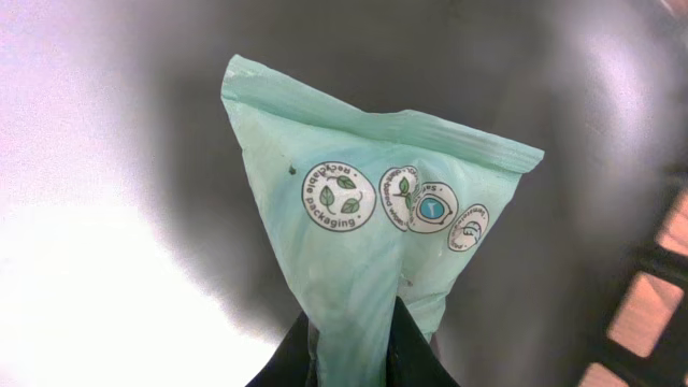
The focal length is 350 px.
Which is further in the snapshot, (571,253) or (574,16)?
(571,253)

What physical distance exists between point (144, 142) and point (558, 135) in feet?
0.578

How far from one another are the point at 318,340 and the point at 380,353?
0.013m

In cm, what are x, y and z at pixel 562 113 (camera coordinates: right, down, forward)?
(10.4, -3.9, 16.6)

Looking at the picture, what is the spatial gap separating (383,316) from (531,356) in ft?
0.526

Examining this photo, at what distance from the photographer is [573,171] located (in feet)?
0.569

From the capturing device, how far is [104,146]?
10.4cm

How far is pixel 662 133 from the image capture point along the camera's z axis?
0.181 metres

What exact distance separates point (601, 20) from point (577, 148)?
59 mm

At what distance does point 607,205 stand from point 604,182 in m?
0.013

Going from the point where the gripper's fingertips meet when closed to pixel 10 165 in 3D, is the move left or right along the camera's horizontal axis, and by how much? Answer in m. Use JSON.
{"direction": "left", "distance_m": 0.097}

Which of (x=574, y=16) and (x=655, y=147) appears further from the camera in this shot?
(x=655, y=147)

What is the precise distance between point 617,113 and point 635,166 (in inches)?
1.24

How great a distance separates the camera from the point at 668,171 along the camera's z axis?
7.32 inches

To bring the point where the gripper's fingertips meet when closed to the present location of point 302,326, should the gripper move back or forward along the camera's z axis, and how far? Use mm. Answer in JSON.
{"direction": "back", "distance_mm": 20}

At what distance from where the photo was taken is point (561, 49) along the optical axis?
0.160 metres

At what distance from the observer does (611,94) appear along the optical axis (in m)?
0.169

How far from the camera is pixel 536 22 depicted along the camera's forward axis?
0.502ft

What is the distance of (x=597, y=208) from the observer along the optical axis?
0.181 metres

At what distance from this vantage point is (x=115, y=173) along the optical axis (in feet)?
0.350

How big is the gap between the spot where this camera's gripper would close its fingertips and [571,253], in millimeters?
148

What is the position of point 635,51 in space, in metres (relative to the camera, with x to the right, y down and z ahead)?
(0.141, -0.070, 0.168)

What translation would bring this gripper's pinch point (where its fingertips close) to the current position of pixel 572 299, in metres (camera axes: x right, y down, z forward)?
(0.124, 0.024, 0.093)

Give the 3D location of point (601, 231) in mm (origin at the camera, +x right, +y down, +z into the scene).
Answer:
(136, 20, 184)
